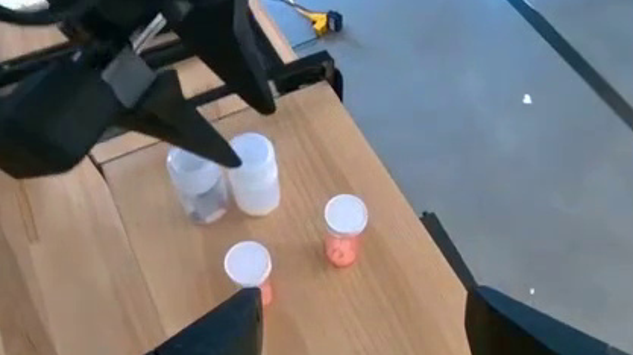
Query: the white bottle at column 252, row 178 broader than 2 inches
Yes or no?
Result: No.
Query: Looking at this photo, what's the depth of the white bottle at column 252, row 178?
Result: 13.1 inches.
